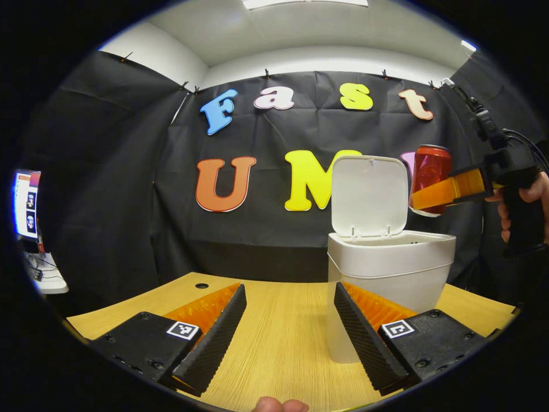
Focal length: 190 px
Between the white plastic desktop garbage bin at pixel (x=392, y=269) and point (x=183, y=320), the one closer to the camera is point (x=183, y=320).
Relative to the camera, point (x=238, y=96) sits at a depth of 0.832 m.
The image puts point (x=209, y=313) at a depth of 0.091 m.
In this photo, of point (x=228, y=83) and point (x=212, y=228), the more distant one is point (x=228, y=83).
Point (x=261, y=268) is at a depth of 0.680 m.
